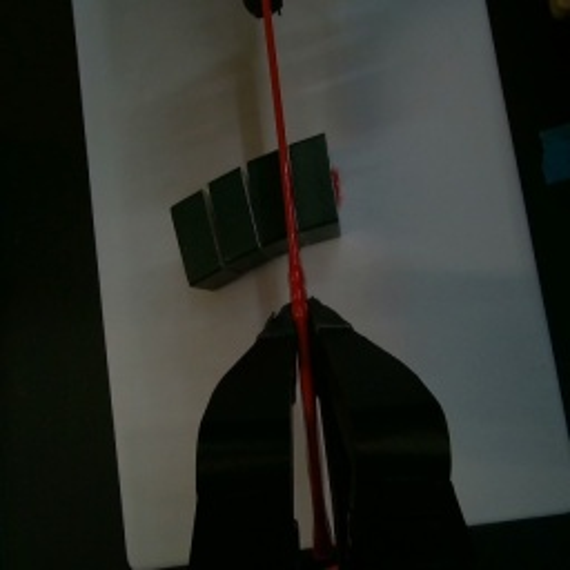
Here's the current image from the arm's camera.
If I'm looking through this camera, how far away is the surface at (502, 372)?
about 0.197 m
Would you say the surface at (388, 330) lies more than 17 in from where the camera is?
nope
